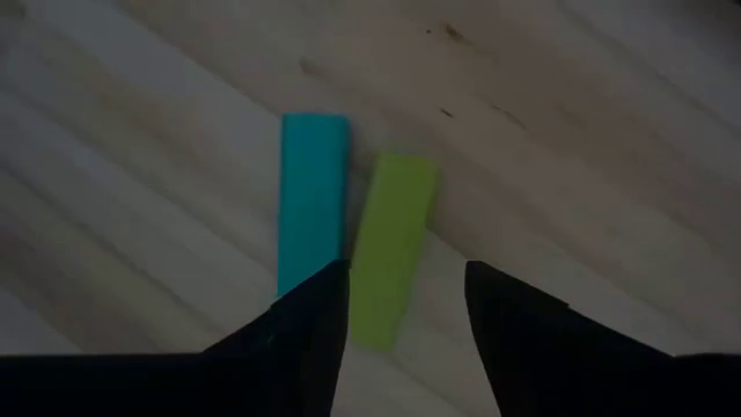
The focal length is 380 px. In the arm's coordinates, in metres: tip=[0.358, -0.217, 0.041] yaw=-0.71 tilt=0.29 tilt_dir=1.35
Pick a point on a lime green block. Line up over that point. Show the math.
Lime green block: at (389, 244)
Where the gripper would land: (414, 247)
Gap right in the image ≈ -0.010 m
Gap up in the image ≈ 0.001 m
Image right, in the arm's axes = (cos(yaw), sin(yaw)) = (cos(-0.71), sin(-0.71)) = (0.758, -0.652)
Image up, in the arm's axes = (-sin(yaw), cos(yaw)) = (0.652, 0.758)
Move = gap right × image right + gap up × image up = -0.010 × (0.758, -0.652) + 0.001 × (0.652, 0.758) = (-0.007, 0.007) m
Target = tip + move = (0.358, -0.217) + (-0.007, 0.007) = (0.351, -0.210) m
Distance to move = √((-0.007)² + 0.007²) = 0.010 m
Lined up before moving (within 0.02 m)? 0.010 < 0.02, so yes
